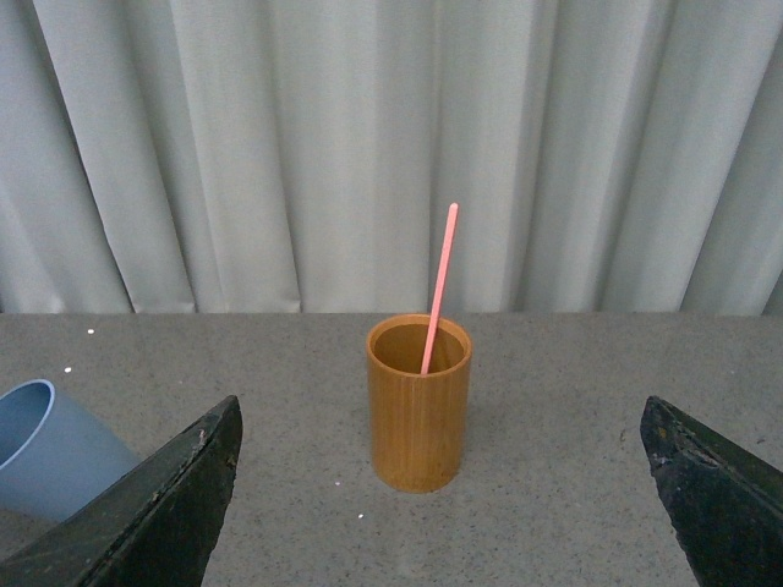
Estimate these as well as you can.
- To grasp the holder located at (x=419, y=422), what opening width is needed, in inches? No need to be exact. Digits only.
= 3
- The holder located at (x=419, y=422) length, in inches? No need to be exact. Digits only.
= 6
